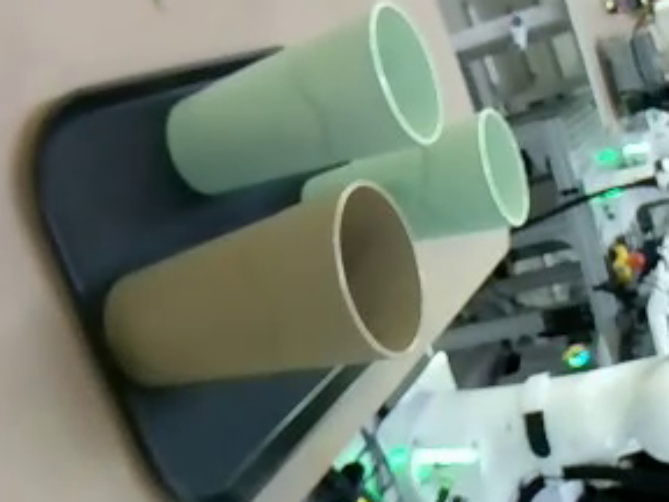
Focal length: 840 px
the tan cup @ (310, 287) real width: 7cm
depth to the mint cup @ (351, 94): 42cm
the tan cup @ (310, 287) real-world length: 16cm
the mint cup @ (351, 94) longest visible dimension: 16cm
